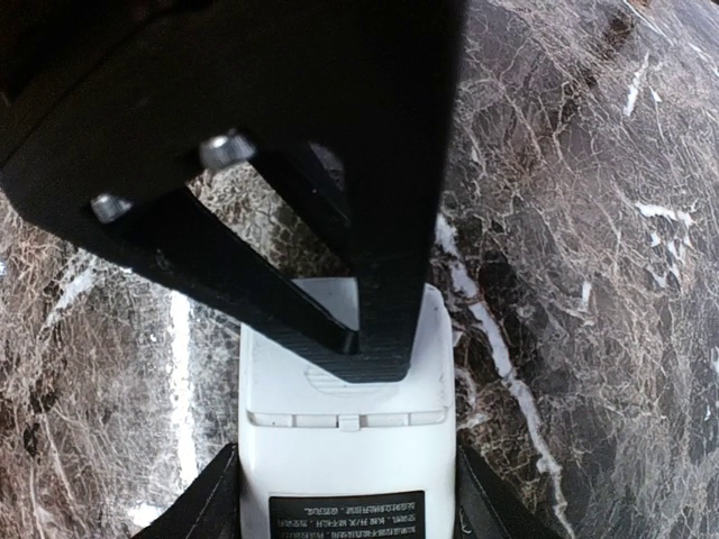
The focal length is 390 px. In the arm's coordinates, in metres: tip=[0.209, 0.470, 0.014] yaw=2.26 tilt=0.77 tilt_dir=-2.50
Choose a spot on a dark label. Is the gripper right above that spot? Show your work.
Dark label: pixel (383, 515)
Where the gripper would land: (350, 465)
Offset right in the image ≈ 0.007 m
Offset up in the image ≈ -0.010 m
Image right, in the arm's axes = (cos(yaw), sin(yaw)) = (cos(2.26), sin(2.26)) = (-0.636, 0.772)
Image up, in the arm's axes = (-sin(yaw), cos(yaw)) = (-0.772, -0.636)
Move = offset right × image right + offset up × image up = 0.007 × (-0.636, 0.772) + (-0.010) × (-0.772, -0.636) = (0.003, 0.012) m
Target = tip + move = (0.209, 0.470) + (0.003, 0.012) = (0.212, 0.482) m
Distance to move = √(0.003² + 0.012²) = 0.012 m
Lined up (within 0.02 m)? 0.012 < 0.02, so yes
